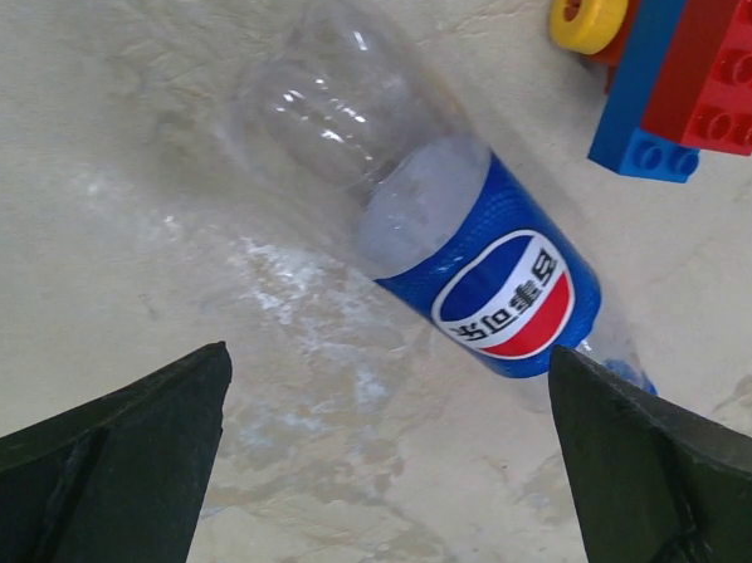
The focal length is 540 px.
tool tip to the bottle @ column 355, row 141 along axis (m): 0.08
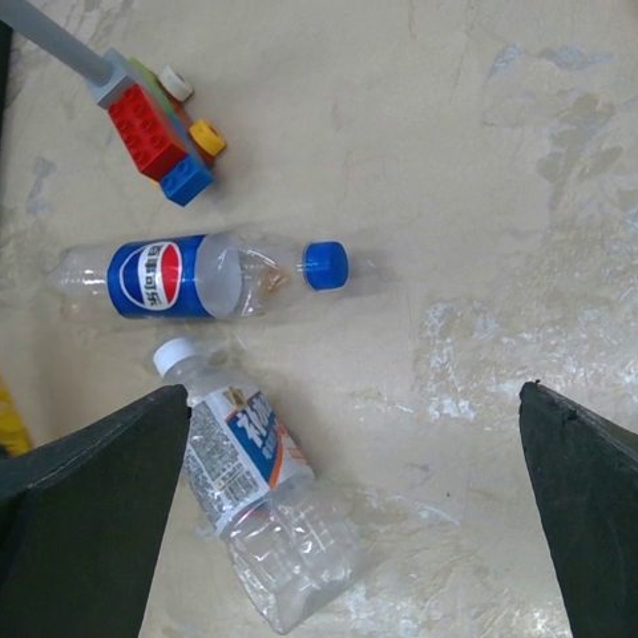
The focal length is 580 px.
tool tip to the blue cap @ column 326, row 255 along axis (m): 0.19
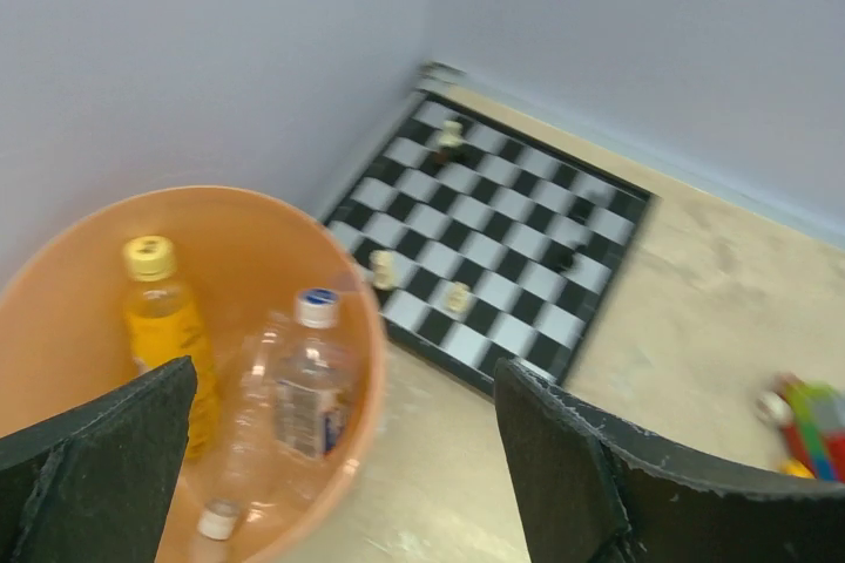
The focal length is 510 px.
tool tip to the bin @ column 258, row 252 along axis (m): 0.18
